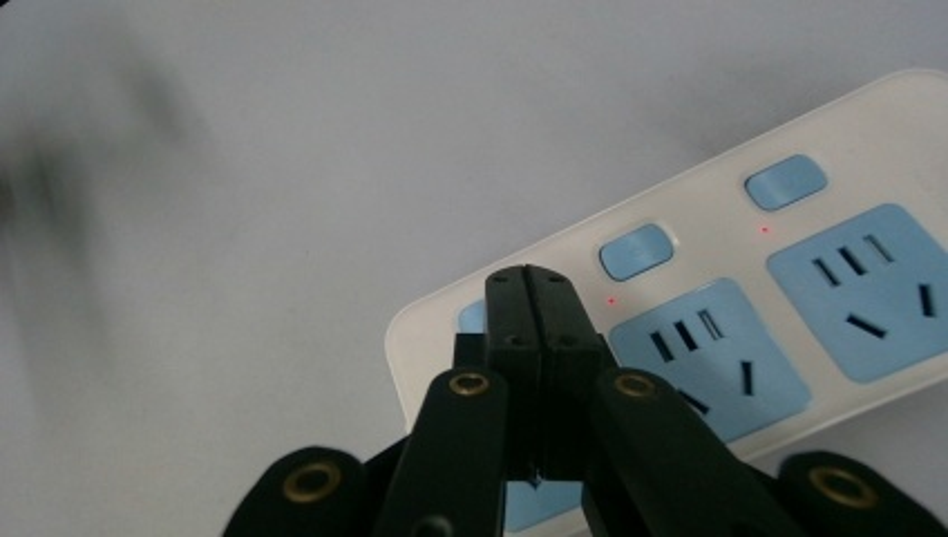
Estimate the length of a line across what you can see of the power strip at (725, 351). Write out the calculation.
True size: about 6.9 cm
Endpoints: (649, 190), (770, 447)
Size in pixels = sqrt((770 - 649)^2 + (447 - 190)^2) = 284 px
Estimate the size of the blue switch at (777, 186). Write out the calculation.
True size: about 1.8 cm
Endpoints: (754, 198), (818, 166)
Size in pixels = sqrt((818 - 754)^2 + (198 - 166)^2) = 72 px
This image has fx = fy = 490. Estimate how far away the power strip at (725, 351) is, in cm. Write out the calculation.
Distance from the camera = focal length * true size / size in pixels = 490 * 6.9 / 284 = 11.9 cm
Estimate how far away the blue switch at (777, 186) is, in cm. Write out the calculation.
Distance from the camera = focal length * true size / size in pixels = 490 * 1.8 / 72 = 12.2 cm
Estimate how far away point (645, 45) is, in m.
0.18
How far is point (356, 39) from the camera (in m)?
0.23
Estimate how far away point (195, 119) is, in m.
0.24
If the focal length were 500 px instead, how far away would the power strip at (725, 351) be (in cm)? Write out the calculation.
Distance from the camera = focal length * true size / size in pixels = 500 * 6.9 / 284 = 12.1 cm
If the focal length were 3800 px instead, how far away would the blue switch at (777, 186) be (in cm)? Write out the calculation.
Distance from the camera = focal length * true size / size in pixels = 3800 * 1.8 / 72 = 95.0 cm
